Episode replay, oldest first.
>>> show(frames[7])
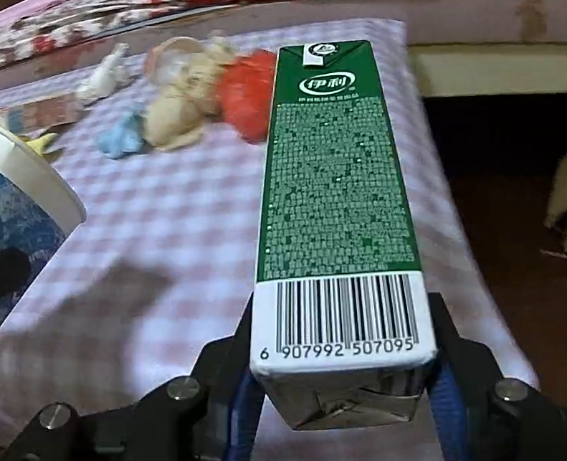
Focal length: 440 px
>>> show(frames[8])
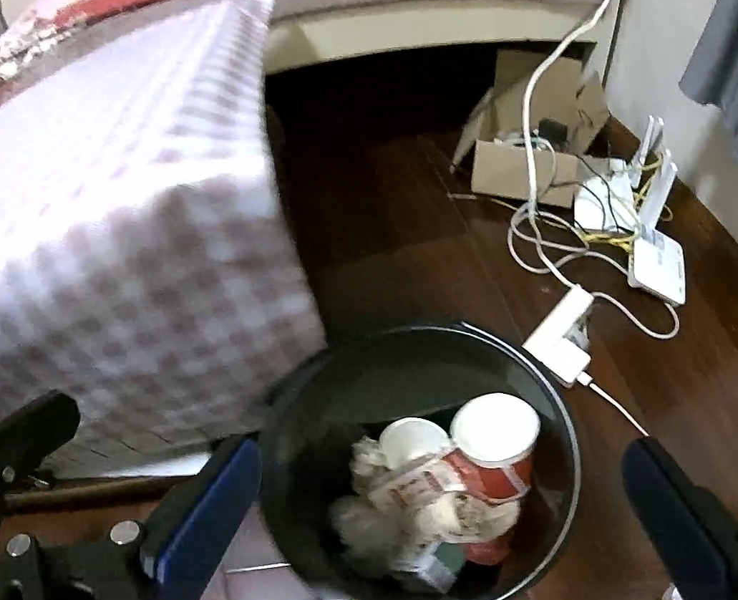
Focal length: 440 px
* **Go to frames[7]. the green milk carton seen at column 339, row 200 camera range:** 10 cm.
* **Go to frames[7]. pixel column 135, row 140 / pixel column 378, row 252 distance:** 33 cm.
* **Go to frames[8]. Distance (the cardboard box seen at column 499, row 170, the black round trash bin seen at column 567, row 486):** 62 cm.
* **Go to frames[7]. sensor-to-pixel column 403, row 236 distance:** 9 cm.
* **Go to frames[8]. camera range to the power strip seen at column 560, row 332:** 54 cm.
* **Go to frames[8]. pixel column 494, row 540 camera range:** 32 cm.
